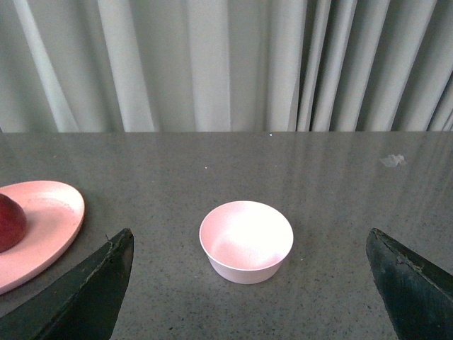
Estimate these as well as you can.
Per the wrist feed, pointing the jaws at the bowl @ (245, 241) needs a move down.
For alignment with the apple, the direction of travel is left.
The forward distance from the fingertips along the gripper's pointing direction to the bowl is 23 cm.
